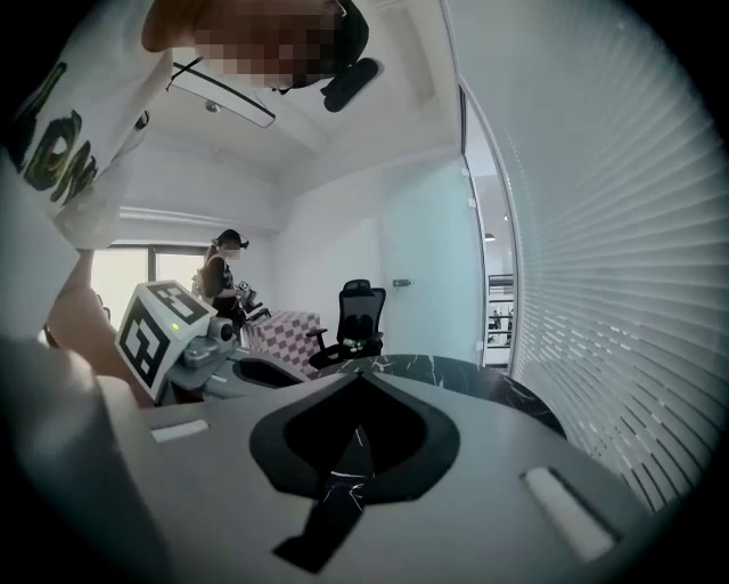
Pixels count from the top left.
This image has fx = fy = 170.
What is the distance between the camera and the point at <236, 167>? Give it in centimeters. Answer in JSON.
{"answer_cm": 212}
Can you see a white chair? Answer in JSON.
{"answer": false}
